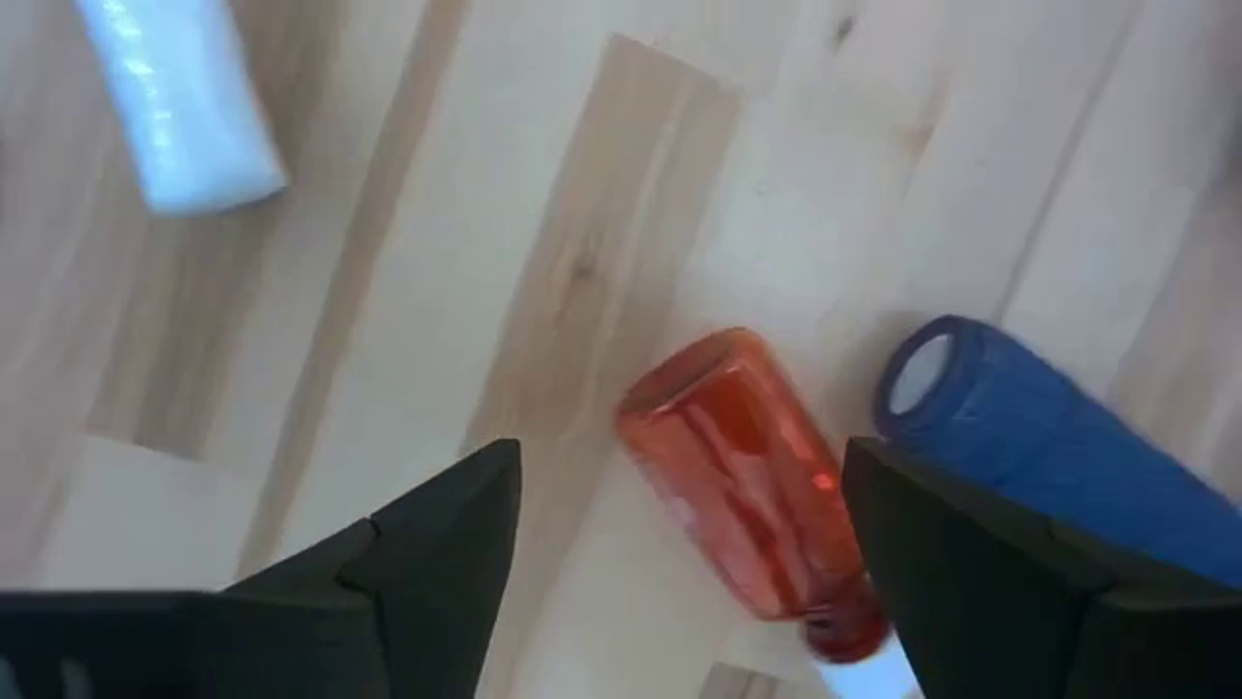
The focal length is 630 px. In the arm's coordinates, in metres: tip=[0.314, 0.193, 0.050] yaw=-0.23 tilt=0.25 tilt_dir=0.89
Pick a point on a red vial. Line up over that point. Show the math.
Red vial: pixel (746, 494)
Where the gripper would land: (648, 409)
Error right in the image ≈ 0.022 m
Error up in the image ≈ -0.020 m
Image right, in the arm's axes = (cos(yaw), sin(yaw)) = (cos(-0.23), sin(-0.23)) = (0.974, -0.228)
Image up, in the arm's axes = (-sin(yaw), cos(yaw)) = (0.228, 0.974)
Move = error right · image right + error up · image up = 0.022 · (0.974, -0.228) + (-0.020) · (0.228, 0.974) = (0.017, -0.024) m
Goal = tip + move = (0.314, 0.193) + (0.017, -0.024) = (0.331, 0.169) m
Length of the move = √(0.017² + (-0.024)²) = 0.029 m
Lined up before moving (within 0.02 m)? 0.029 ≥ 0.02, so no
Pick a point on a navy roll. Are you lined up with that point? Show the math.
Navy roll: pixel (1041, 437)
Where the gripper would land: (648, 409)
Error right in the image ≈ 0.092 m
Error up in the image ≈ -0.007 m
Image right, in the arm's axes = (cos(yaw), sin(yaw)) = (cos(-0.23), sin(-0.23)) = (0.974, -0.228)
Image up, in the arm's axes = (-sin(yaw), cos(yaw)) = (0.228, 0.974)
Move = error right · image right + error up · image up = 0.092 · (0.974, -0.228) + (-0.007) · (0.228, 0.974) = (0.088, -0.028) m
Goal = tip + move = (0.314, 0.193) + (0.088, -0.028) = (0.402, 0.165) m
Length of the move = √(0.088² + (-0.028)²) = 0.092 m
Lined up (within 0.02 m)? 0.092 ≥ 0.02, so no
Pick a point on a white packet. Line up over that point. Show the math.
White packet: pixel (179, 107)
Where the gripper would land: (648, 409)
Error right in the image ≈ -0.097 m
Error up in the image ≈ 0.065 m
Image right, in the arm's axes = (cos(yaw), sin(yaw)) = (cos(-0.23), sin(-0.23)) = (0.974, -0.228)
Image up, in the arm's axes = (-sin(yaw), cos(yaw)) = (0.228, 0.974)
Move = error right · image right + error up · image up = -0.097 · (0.974, -0.228) + 0.065 · (0.228, 0.974) = (-0.080, 0.085) m
Goal = tip + move = (0.314, 0.193) + (-0.080, 0.085) = (0.234, 0.278) m
Length of the move = √((-0.080)² + 0.085²) = 0.117 m
Lined up before moving (within 0.02 m)? 0.117 ≥ 0.02, so no
